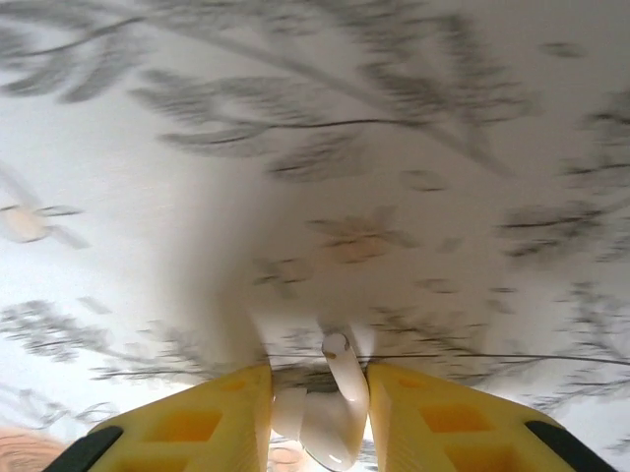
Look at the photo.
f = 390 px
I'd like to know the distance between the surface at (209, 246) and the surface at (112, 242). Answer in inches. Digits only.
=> 0.7
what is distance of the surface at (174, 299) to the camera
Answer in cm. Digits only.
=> 8.1
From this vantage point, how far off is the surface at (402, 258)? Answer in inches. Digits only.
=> 3.0
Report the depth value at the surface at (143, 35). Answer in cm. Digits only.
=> 5.6
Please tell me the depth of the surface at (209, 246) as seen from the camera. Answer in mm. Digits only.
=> 75
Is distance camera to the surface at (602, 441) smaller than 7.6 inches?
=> yes
